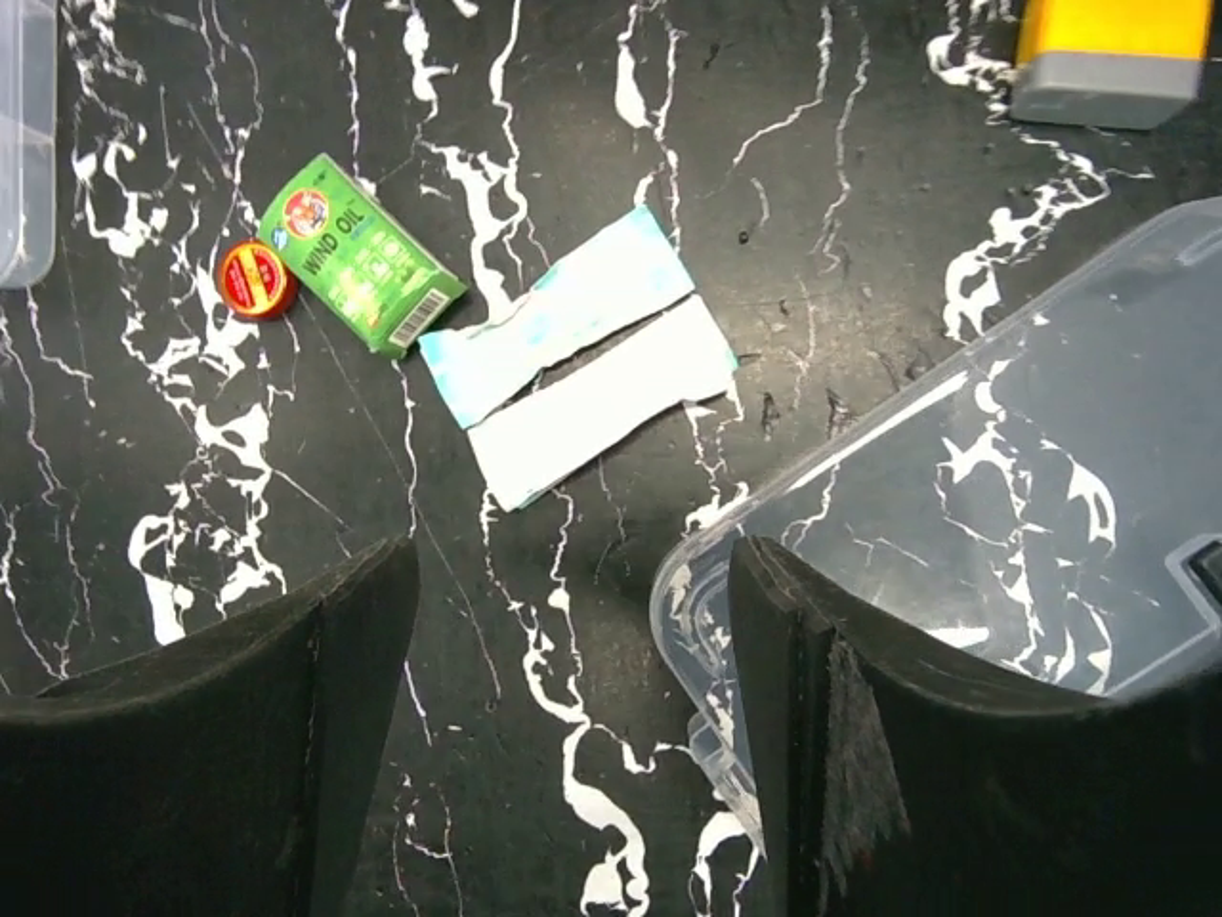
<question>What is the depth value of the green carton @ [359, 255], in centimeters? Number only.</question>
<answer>23</answer>
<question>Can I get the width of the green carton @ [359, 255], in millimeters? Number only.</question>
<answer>34</answer>
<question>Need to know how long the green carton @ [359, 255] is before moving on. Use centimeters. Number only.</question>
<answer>6</answer>
